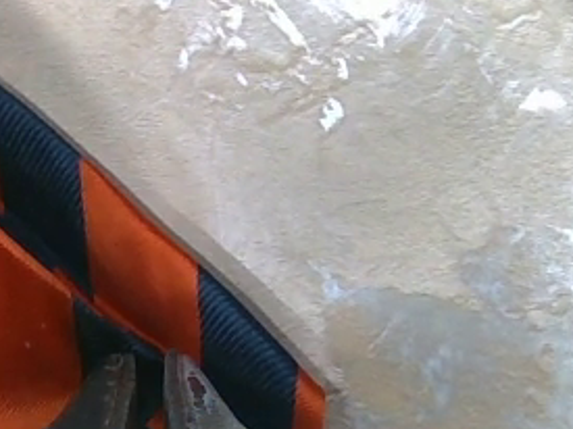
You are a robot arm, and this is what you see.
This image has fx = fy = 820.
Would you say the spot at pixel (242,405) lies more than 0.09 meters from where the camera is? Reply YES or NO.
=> YES
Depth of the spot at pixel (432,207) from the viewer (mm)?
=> 150 millimeters
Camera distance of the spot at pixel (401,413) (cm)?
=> 15.2 centimeters
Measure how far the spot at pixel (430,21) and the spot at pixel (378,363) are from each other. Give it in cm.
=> 6.1 centimeters
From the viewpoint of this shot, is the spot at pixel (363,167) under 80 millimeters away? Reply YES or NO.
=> NO
